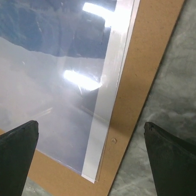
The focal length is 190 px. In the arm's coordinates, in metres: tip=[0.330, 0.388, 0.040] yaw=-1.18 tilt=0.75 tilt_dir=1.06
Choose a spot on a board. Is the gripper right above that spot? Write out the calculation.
Board: pixel (143, 64)
Where the gripper would land: (102, 116)
Offset right in the picture: about 0.034 m
Offset up in the picture: about 0.049 m
Picture right, in the arm's axes = (cos(yaw), sin(yaw)) = (cos(-1.18), sin(-1.18)) = (0.381, -0.925)
Picture up, in the arm's axes = (-sin(yaw), cos(yaw)) = (0.925, 0.381)
Move = offset right * picture right + offset up * picture up = 0.034 * (0.381, -0.925) + 0.049 * (0.925, 0.381) = (0.058, -0.013) m
Goal = tip + move = (0.330, 0.388) + (0.058, -0.013) = (0.388, 0.375) m
Length of the move = sqrt(0.058^2 + (-0.013)^2) = 0.059 m
Lined up (within 0.02 m)? 0.059 >= 0.02, so no
